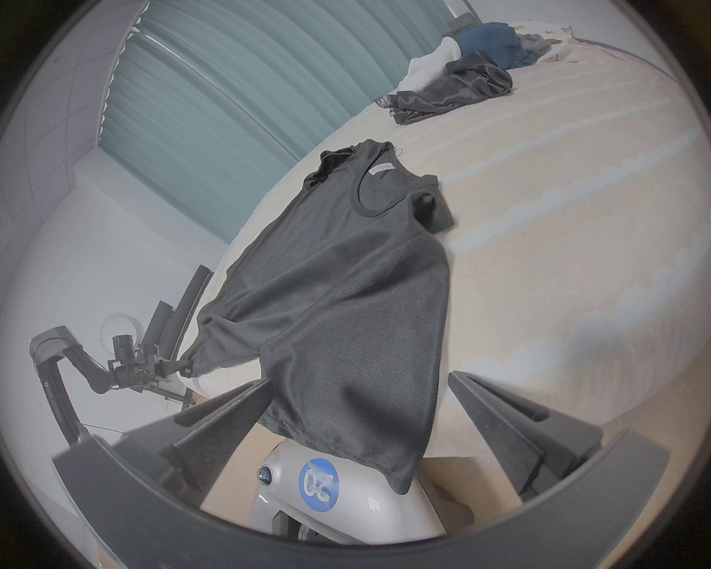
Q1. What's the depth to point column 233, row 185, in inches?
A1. 64.7 in

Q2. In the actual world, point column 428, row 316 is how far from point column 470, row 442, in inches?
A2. 2.7 in

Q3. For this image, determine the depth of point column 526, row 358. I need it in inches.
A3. 2.6 in

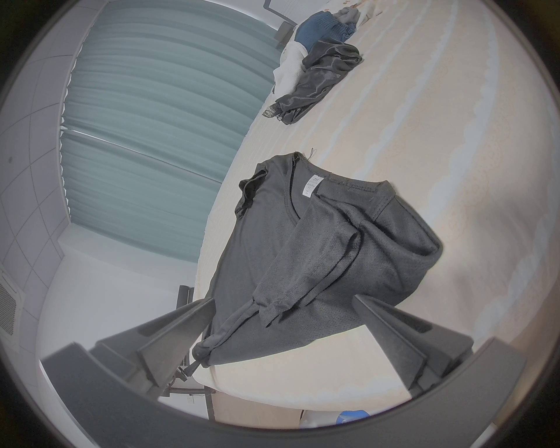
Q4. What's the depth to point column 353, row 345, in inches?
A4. 3.6 in

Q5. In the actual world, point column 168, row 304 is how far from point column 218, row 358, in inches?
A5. 89.0 in

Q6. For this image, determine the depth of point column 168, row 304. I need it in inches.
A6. 68.9 in

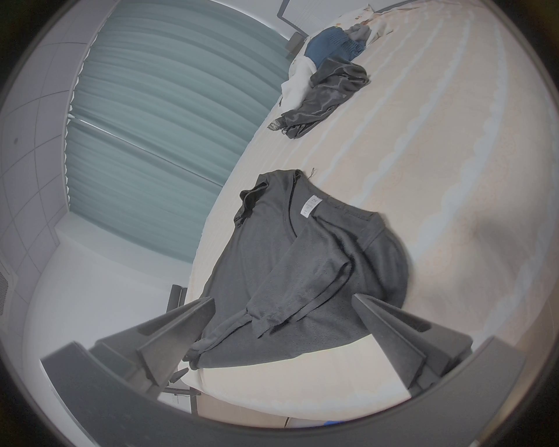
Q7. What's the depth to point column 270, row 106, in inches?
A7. 50.4 in

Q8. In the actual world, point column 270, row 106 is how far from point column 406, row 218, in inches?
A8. 65.9 in

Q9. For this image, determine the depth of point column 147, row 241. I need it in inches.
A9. 73.6 in

